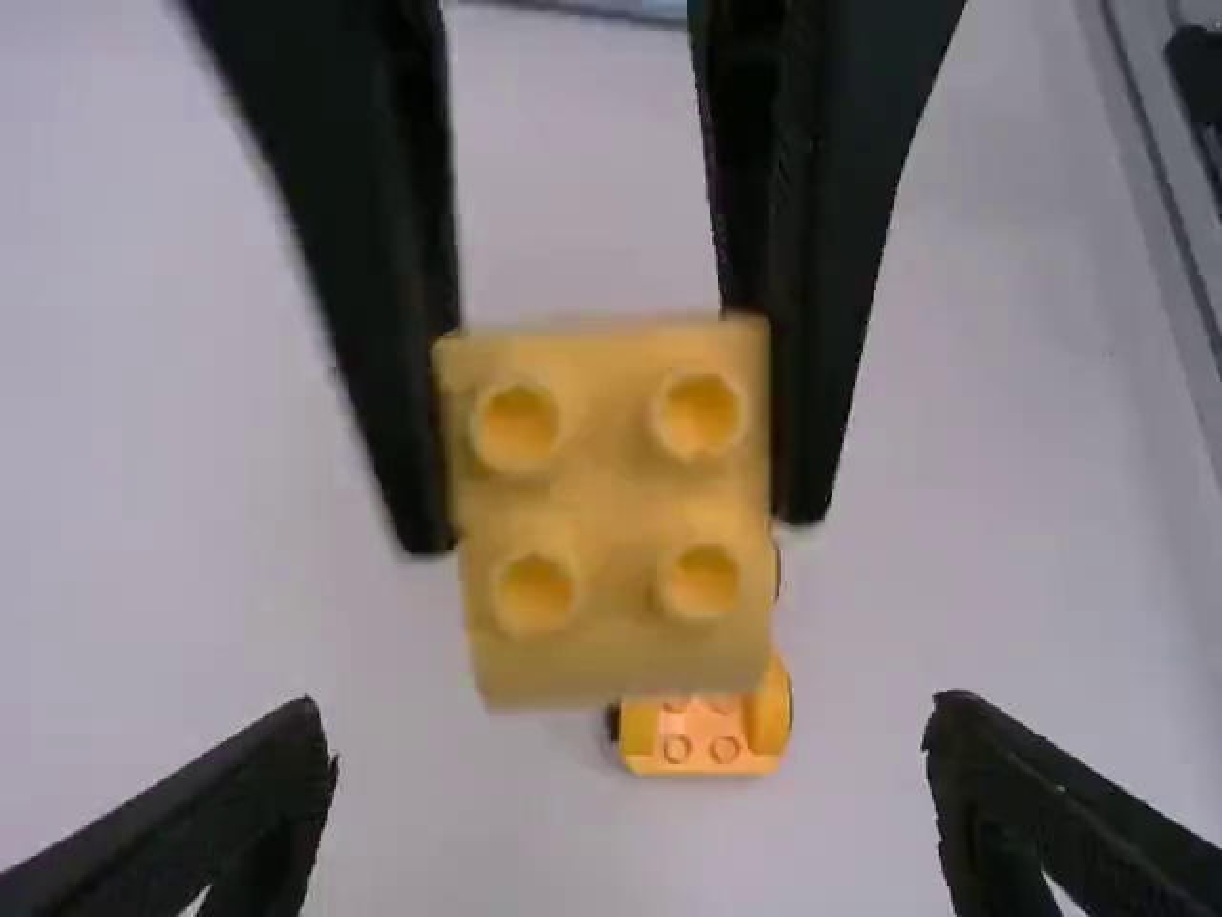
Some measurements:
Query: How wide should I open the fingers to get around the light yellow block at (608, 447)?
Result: 3.0 cm
